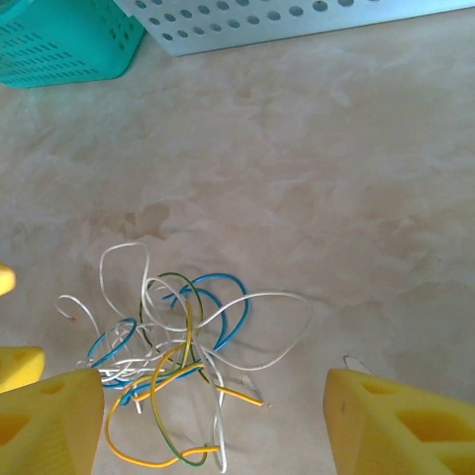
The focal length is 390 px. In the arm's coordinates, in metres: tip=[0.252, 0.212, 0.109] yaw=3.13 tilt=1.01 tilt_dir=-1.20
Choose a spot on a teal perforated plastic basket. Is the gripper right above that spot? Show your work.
Teal perforated plastic basket: at (34, 45)
Going straight down, the gripper lands at: (326, 406)
Gap right in the picture ≈ -0.177 m
Gap up in the picture ≈ 0.266 m
Picture right, in the arm's axes = (cos(yaw), sin(yaw)) = (cos(3.13), sin(3.13)) = (-1.000, 0.012)
Picture up, in the arm's axes = (-sin(yaw), cos(yaw)) = (-0.012, -1.000)
Move = gap right × picture right + gap up × picture up = -0.177 × (-1.000, 0.012) + 0.266 × (-0.012, -1.000) = (0.174, -0.268) m
New position = tip + move = (0.252, 0.212) + (0.174, -0.268) = (0.426, -0.056) m
Length of the move = √(0.174² + (-0.268)²) = 0.320 m
Lined up (within 0.02 m)? 0.320 ≥ 0.02, so no
